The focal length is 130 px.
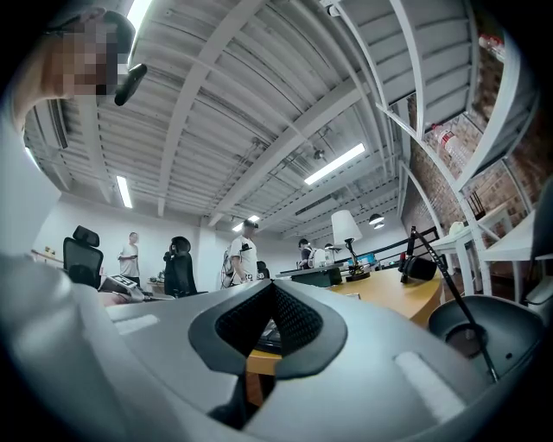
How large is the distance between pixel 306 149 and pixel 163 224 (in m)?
3.923

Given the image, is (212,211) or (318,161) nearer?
(318,161)

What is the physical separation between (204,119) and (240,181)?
1286mm

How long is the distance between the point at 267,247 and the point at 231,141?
10.850 ft

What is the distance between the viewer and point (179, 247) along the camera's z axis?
2.880ft

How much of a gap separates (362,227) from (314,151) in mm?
3013

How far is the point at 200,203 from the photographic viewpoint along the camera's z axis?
3105mm

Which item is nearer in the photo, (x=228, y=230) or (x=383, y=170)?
(x=383, y=170)

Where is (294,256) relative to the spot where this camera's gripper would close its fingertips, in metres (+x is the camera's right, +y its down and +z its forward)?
(0.584, 1.253, 4.235)

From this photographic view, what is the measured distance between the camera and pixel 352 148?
156.9 centimetres

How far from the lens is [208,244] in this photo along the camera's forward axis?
136.54 inches

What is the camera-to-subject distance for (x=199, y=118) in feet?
4.654

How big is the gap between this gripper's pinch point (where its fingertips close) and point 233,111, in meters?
2.098

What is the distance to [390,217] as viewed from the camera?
3.472 m

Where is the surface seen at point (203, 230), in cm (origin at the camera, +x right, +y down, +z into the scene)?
(-213.3, 35.7, 348.5)

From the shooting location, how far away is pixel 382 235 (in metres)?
3.466

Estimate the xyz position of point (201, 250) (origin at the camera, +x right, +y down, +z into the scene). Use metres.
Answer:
(-2.088, 0.891, 3.275)

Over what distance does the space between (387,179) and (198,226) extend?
5.497 m

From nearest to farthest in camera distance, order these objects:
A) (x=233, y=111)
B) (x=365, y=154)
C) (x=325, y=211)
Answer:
(x=233, y=111) → (x=365, y=154) → (x=325, y=211)

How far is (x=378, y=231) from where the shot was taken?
11.659 feet

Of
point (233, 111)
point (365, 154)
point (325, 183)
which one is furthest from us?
point (325, 183)

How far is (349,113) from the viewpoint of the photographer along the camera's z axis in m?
1.544

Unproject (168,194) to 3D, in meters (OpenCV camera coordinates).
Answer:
(-2.623, -0.581, 2.613)

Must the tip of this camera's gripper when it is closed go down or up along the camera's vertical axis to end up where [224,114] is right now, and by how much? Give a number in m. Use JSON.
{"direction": "up", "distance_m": 1.491}

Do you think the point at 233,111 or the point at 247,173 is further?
the point at 247,173

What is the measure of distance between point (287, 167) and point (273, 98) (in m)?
1.274

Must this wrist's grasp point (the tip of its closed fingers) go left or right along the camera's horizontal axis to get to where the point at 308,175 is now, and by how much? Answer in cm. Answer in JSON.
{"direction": "right", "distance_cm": 68.2}
